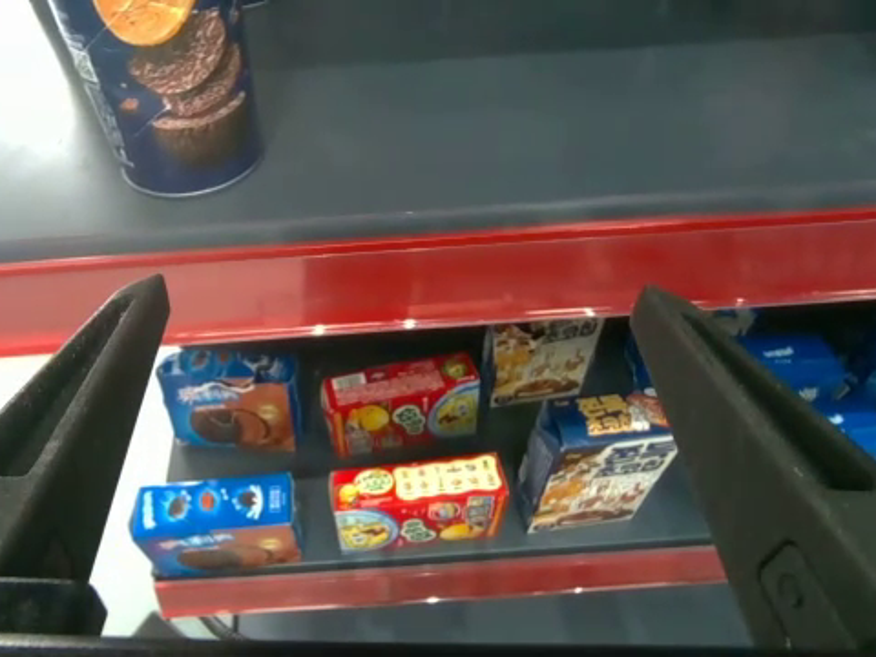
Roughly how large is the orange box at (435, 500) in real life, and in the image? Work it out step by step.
True size ≈ 14.8 cm
Edges: (334, 512), (509, 492)
Apparent size = √((509 - 334)² + (512 - 492)²) = 176 px
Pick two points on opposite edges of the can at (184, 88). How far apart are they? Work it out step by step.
True size ≈ 6.1 cm
Edges: (91, 102), (250, 79)
Apparent size = √((250 - 91)² + (102 - 79)²) = 161 px
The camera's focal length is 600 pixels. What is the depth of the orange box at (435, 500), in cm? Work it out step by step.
Distance from the camera = focal length · true size / apparent size = 600 · 14.8 / 176 = 50.5 cm
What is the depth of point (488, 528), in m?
0.531
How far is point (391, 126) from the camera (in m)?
0.282
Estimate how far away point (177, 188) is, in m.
0.246
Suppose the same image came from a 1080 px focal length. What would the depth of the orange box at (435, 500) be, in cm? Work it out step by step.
Distance from the camera = focal length · true size / apparent size = 1080 · 14.8 / 176 = 90.8 cm
